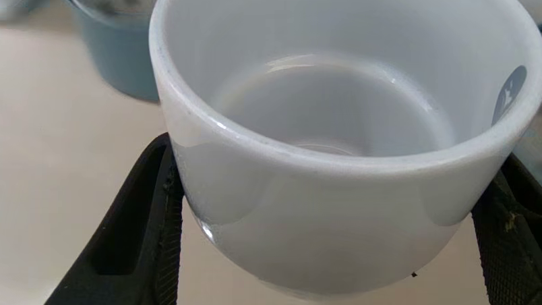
Operator: distance from camera to the small white cup @ (x=340, y=123)? Report lengths in centimetres.
Robot: 13.9
Operator: So how far away from us is the spot at pixel (x=427, y=137) in this picture? Report lengths in centimetres.
Robot: 12.4
Operator: What's the range from the camera to the spot at pixel (x=443, y=283)? Report lengths in centimetres.
Robot: 19.6
Operator: distance from camera to the spot at pixel (x=348, y=14)? Report lengths in centimetres.
Robot: 12.9
